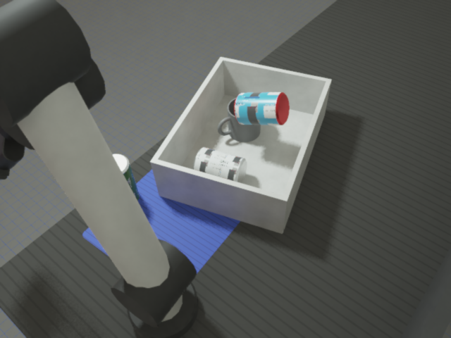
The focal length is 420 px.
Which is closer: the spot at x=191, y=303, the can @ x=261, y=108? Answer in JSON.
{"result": "spot at x=191, y=303"}

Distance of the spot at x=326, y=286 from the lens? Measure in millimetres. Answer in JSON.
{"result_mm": 825}

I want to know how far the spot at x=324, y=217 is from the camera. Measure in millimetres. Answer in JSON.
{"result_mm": 929}

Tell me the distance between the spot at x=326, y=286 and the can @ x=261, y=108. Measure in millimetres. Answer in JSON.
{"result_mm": 396}

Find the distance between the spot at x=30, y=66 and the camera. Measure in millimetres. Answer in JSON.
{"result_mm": 402}

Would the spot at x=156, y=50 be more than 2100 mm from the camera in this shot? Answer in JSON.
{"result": true}

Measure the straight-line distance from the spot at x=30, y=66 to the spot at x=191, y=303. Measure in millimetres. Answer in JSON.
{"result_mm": 524}

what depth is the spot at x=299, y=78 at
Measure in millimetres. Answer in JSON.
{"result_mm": 1072}

